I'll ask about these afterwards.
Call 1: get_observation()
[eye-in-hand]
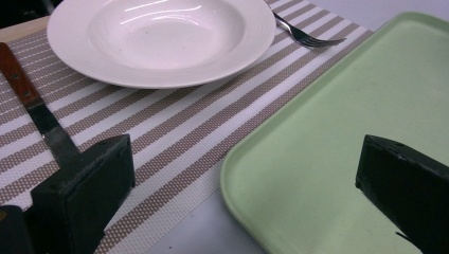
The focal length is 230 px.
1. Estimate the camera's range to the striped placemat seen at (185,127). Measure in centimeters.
18.6
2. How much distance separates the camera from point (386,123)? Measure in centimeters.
19.9
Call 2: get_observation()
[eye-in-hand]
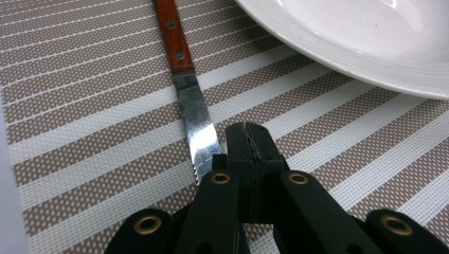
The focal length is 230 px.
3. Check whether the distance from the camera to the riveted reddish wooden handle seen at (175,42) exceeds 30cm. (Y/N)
N
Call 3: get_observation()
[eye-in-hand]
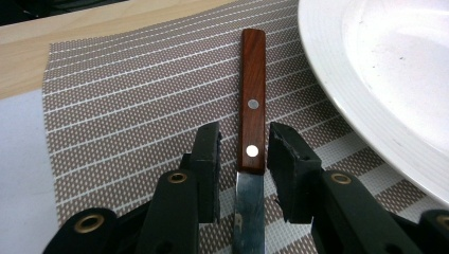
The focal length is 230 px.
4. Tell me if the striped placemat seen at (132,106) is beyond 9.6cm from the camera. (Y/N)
Y
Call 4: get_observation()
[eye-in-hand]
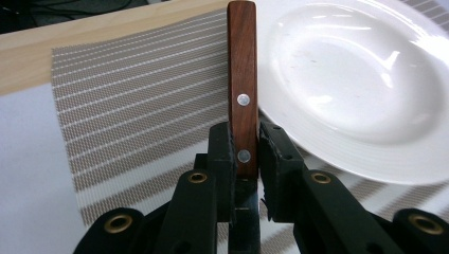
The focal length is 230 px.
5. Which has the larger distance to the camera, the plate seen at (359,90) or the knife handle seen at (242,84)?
plate
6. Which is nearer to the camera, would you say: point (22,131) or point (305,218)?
point (305,218)
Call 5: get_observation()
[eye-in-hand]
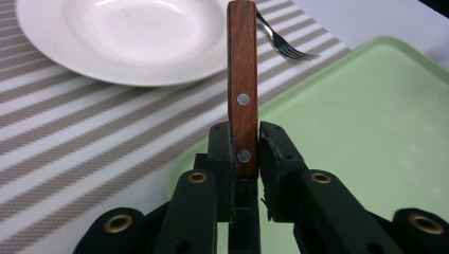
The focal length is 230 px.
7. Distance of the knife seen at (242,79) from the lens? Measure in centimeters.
9.9
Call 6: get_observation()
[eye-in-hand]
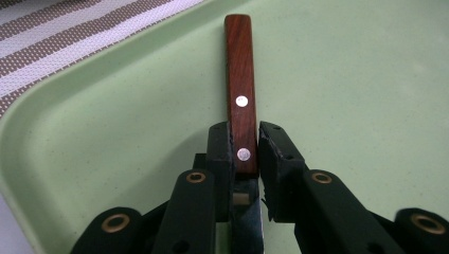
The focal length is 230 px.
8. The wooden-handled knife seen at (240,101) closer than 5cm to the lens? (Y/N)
N
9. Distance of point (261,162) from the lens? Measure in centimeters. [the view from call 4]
9.5
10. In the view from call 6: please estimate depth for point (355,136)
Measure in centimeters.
13.2
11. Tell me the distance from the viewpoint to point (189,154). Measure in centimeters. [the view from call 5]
17.5
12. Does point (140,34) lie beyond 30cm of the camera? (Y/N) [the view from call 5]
N
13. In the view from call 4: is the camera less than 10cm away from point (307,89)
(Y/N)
N
